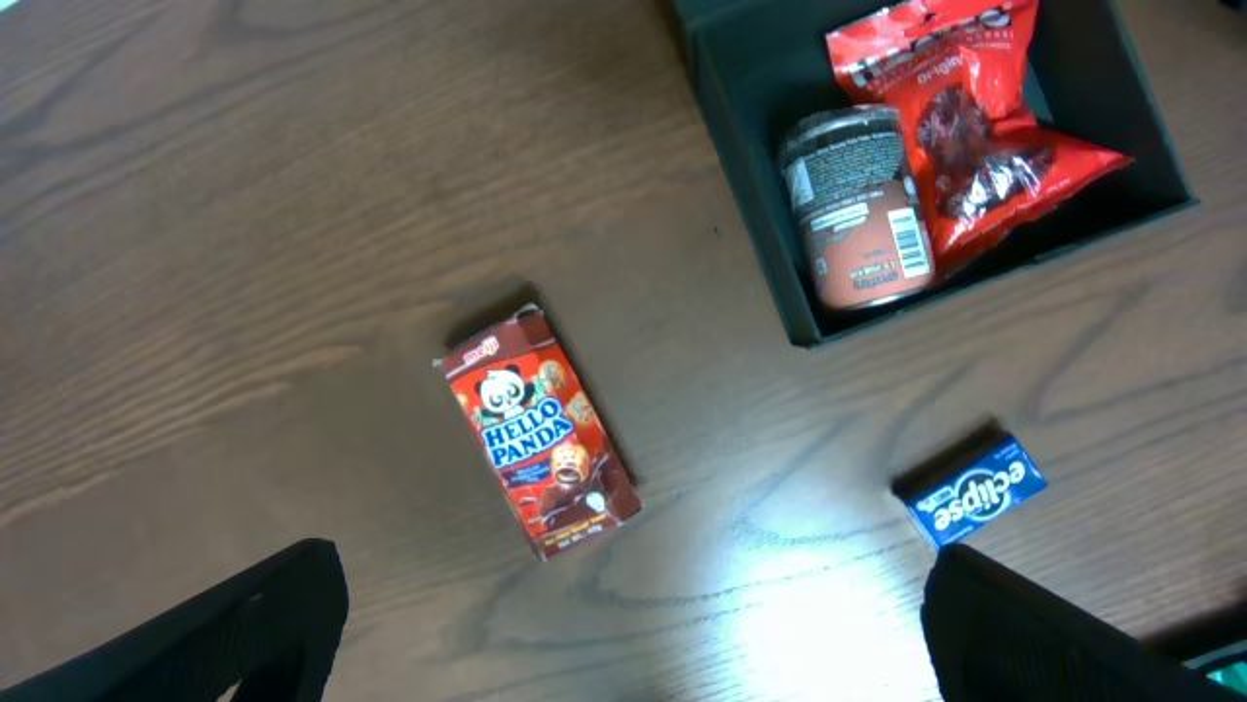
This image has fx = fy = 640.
Q: I'm about to grab the Hello Panda box at column 552, row 457. How wide is it?
A. 5 cm
B. 7 cm
A: B
Q: The blue Eclipse gum pack at column 998, row 480 — how wide is it in reality?
A. 3 cm
B. 5 cm
C. 7 cm
D. 10 cm
A: A
Q: I'm wondering whether the can at column 842, row 153 is less wide than 10 cm.
A. No
B. Yes
A: B
Q: Sanity check: how long is the can at column 842, row 153 really?
A. 10 cm
B. 6 cm
C. 3 cm
A: A
Q: Longest visible extent of the blue Eclipse gum pack at column 998, row 480?
A. 14 cm
B. 8 cm
A: B
Q: How long is it, the Hello Panda box at column 552, row 457?
A. 14 cm
B. 9 cm
C. 23 cm
D. 5 cm
A: A
